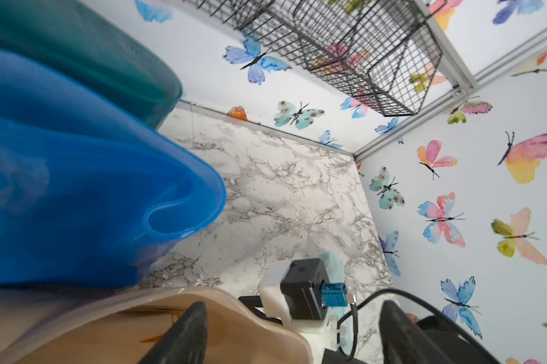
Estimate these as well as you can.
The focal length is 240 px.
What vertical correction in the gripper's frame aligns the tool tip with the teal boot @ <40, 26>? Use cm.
Shift 10 centimeters up.
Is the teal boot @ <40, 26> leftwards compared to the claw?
Yes.
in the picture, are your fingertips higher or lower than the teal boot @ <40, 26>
The fingertips are lower in the picture.
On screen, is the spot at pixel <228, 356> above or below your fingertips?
The spot at pixel <228, 356> appears below the fingertips in the photo.
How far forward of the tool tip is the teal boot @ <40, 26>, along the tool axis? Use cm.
Around 9 centimeters forward.
